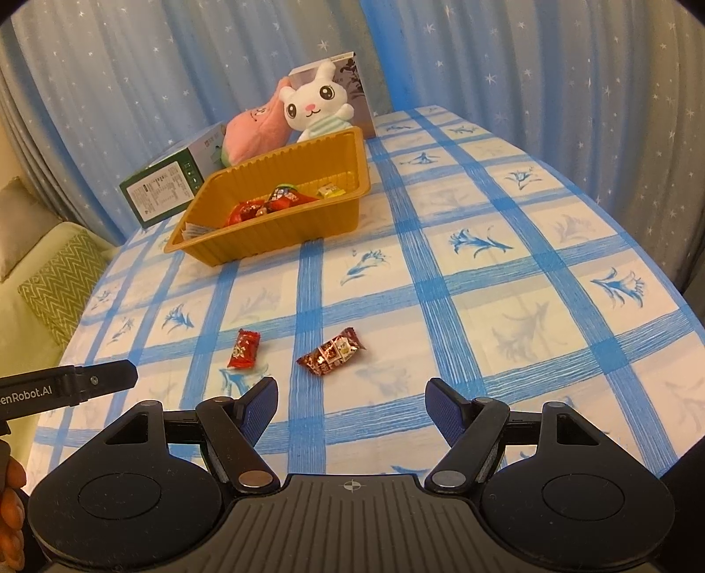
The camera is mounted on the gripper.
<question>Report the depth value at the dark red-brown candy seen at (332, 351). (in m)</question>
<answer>around 0.256 m</answer>
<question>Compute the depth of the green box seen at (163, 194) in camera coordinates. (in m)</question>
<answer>around 0.597 m</answer>
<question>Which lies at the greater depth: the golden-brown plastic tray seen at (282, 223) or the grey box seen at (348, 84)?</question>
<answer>the grey box</answer>
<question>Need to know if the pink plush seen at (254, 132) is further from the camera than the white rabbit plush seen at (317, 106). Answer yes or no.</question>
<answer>yes</answer>
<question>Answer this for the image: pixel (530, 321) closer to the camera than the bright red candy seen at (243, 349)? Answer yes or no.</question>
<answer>yes</answer>
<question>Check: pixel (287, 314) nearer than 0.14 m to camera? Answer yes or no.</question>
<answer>no</answer>
